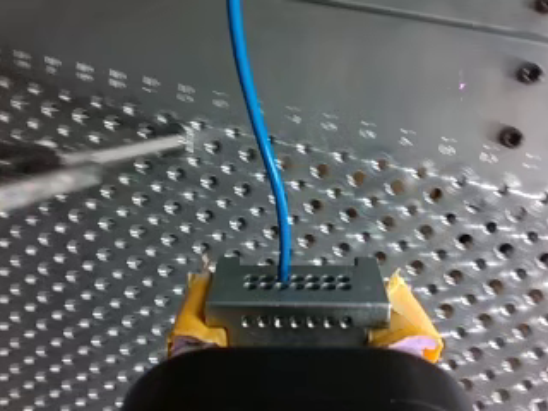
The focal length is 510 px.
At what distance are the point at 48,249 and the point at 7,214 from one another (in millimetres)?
35

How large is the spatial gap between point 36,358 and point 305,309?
301mm

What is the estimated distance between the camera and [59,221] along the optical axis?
0.322m

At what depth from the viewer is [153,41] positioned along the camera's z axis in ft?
0.919

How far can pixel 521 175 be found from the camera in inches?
9.83

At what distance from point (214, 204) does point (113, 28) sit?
10.9 centimetres

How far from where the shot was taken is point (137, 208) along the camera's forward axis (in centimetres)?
30.6

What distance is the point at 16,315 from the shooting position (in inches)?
13.85

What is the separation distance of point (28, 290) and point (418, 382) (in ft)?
1.052

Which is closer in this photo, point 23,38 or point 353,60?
point 353,60

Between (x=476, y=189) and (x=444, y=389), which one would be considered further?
(x=476, y=189)

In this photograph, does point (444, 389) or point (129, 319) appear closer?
point (444, 389)

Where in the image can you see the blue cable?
(261, 146)

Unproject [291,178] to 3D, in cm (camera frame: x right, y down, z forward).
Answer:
(1.0, -1.4, 27.9)

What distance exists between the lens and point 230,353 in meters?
0.082

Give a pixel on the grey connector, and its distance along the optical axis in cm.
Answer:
[293, 297], 11.6 cm

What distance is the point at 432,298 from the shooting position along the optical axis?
0.275 meters

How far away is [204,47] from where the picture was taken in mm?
274

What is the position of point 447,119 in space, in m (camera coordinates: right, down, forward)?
(0.085, -0.042, 0.252)
